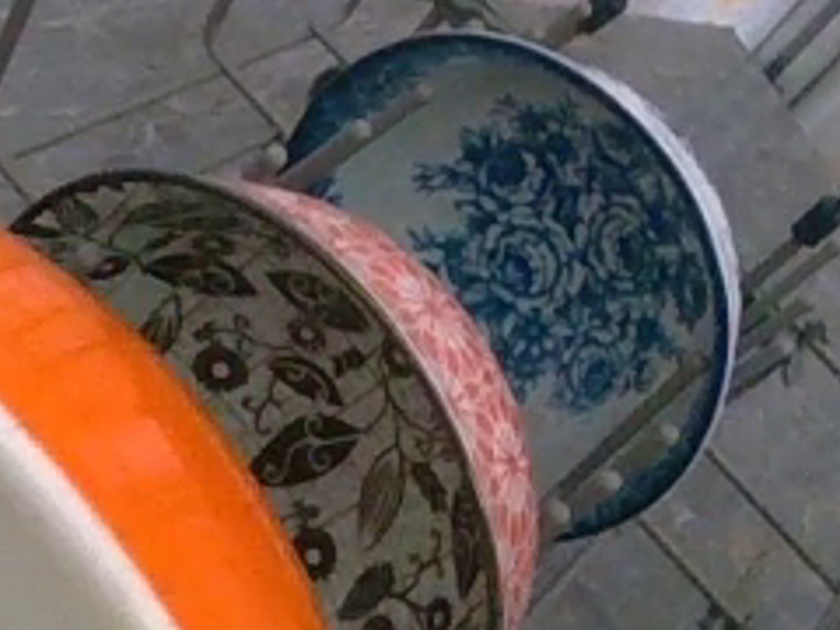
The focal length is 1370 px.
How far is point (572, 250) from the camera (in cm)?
34.1
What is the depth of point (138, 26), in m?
0.460
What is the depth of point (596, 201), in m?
0.331
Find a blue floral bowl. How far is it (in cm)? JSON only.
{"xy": [533, 183], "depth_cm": 34.0}
